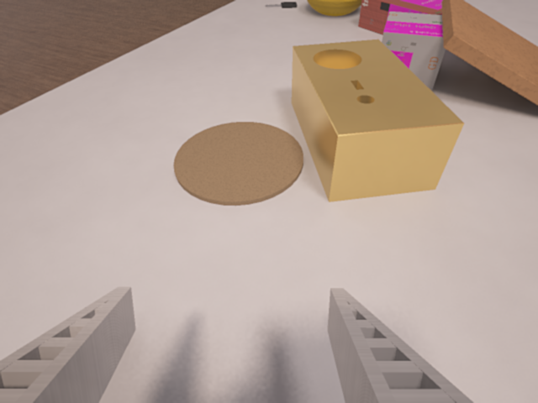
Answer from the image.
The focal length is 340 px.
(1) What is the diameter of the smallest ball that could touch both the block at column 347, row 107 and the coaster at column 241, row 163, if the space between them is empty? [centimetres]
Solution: 0.7
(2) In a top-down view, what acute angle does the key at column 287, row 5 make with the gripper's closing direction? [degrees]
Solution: 2
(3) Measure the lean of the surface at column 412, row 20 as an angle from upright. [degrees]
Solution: 90
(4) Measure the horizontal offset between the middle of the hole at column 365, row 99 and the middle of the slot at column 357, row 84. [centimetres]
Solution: 2.1
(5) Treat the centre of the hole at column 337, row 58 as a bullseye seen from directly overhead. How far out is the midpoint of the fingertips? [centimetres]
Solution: 23.0
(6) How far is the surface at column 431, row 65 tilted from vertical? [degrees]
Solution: 0
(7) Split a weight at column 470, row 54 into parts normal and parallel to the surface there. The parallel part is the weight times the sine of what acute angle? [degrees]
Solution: 90
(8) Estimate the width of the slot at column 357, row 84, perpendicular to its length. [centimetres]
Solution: 0.6
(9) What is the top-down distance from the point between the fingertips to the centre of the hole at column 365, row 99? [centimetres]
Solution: 17.1
